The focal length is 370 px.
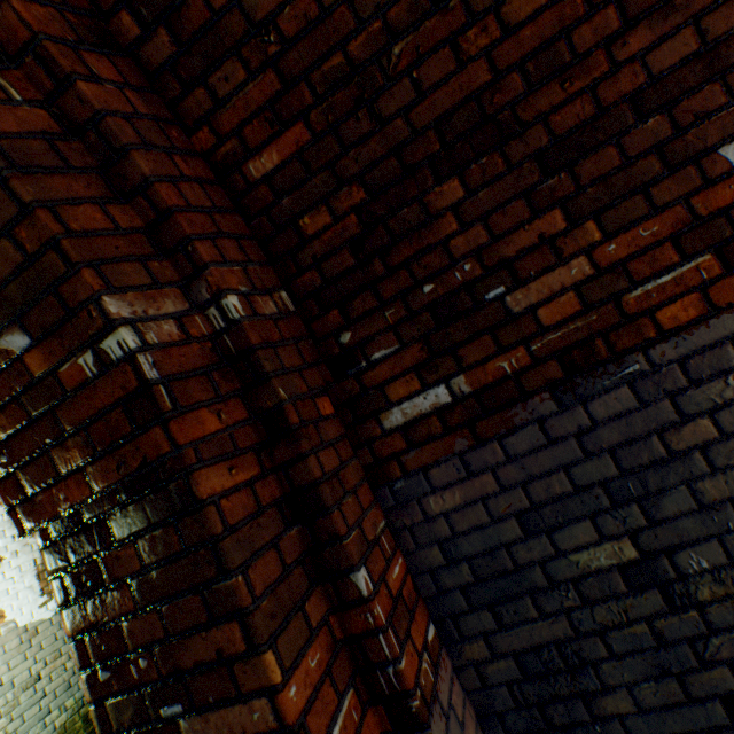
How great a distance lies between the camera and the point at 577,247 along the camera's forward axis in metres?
1.27

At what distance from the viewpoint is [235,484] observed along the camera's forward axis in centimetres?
105

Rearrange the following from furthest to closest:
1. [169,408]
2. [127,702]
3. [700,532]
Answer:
[700,532] > [127,702] > [169,408]

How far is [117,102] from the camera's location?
1107 mm

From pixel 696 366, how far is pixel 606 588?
2.67ft

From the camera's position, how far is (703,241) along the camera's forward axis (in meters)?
1.17

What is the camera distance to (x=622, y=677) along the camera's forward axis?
1261mm

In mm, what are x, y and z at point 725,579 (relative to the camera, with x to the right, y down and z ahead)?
(1149, 682, 1177)

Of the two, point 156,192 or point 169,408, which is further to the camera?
point 156,192

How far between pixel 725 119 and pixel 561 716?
207cm

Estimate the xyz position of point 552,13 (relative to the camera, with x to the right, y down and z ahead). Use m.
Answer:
(0.59, -1.13, 1.17)

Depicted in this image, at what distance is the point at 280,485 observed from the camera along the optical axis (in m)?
1.20

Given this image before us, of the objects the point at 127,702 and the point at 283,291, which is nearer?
the point at 127,702

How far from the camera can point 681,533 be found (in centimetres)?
121

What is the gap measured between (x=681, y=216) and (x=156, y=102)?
1.82 m

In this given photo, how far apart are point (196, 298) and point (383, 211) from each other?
2.46 ft

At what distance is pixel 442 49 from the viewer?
1.23 meters

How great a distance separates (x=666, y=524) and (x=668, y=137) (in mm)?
1262

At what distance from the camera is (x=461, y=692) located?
1.33m

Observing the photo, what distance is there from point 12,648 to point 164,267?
562 cm

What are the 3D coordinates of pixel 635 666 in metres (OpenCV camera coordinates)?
(0.92, 1.02, 1.25)

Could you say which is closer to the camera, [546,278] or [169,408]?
[169,408]

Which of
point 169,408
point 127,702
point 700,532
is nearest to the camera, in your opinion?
point 169,408
